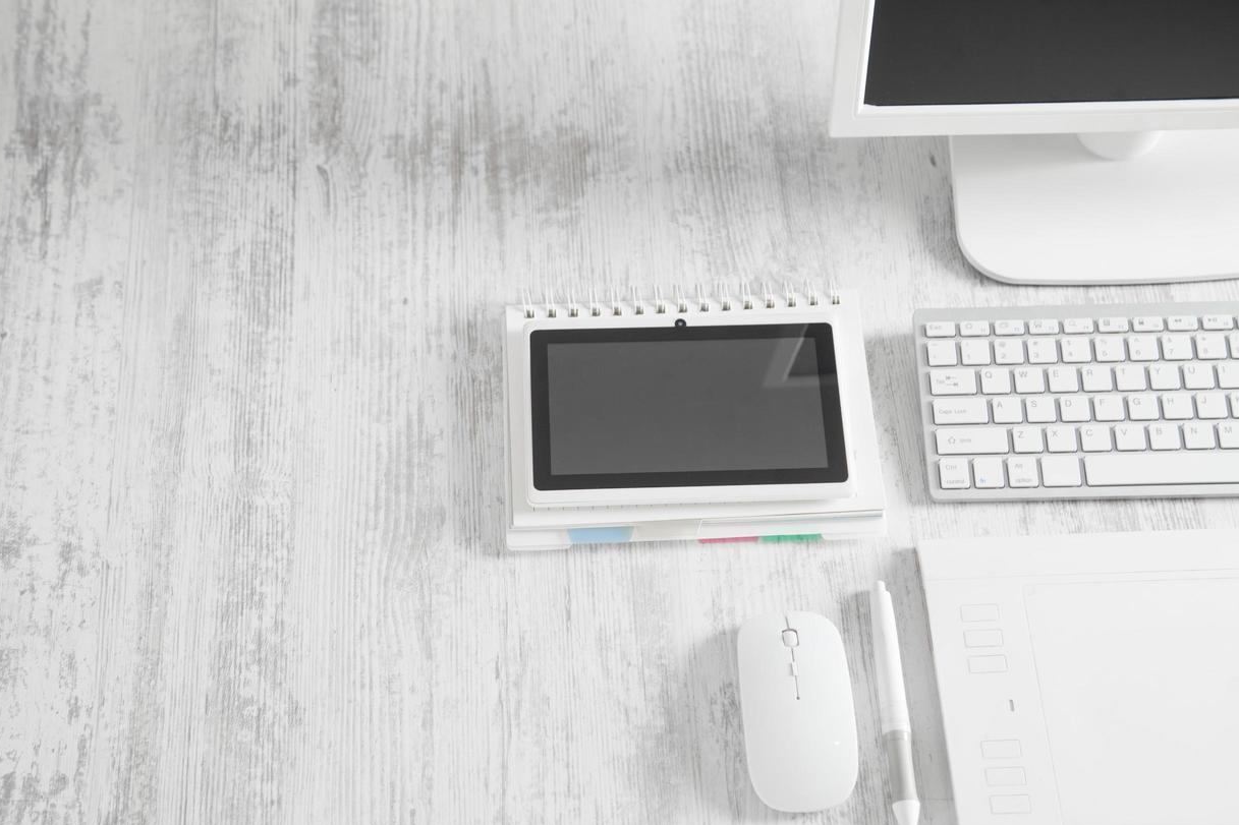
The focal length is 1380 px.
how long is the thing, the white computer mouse 10.2 cm
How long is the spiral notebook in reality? 20.6 cm
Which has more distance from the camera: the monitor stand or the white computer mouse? the monitor stand
